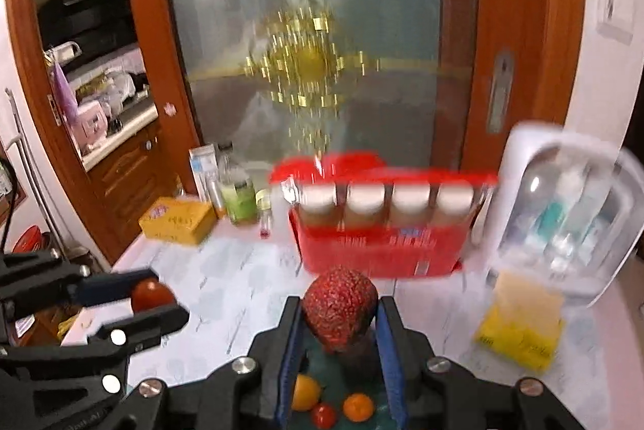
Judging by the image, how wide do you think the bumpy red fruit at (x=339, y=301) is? ~2.6cm
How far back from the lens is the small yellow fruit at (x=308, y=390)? ~36.4cm
